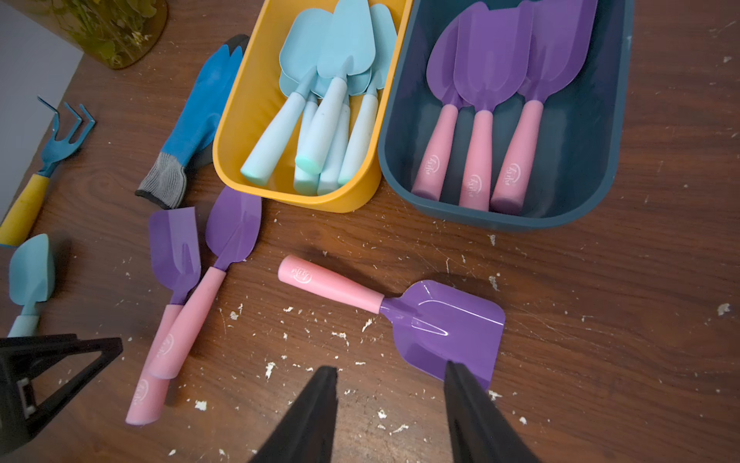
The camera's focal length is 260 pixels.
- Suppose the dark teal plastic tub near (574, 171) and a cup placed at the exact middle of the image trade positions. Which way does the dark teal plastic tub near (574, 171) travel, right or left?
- Left
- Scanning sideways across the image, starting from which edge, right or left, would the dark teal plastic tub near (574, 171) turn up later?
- Left
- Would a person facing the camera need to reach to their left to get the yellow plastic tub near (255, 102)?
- No
